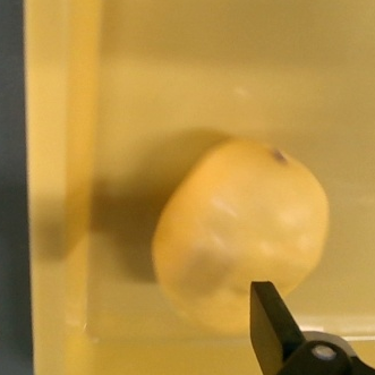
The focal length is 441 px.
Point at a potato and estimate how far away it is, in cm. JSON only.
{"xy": [237, 232], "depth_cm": 18.7}
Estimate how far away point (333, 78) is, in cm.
18.5
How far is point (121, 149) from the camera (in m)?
0.191
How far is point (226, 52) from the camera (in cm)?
17.6
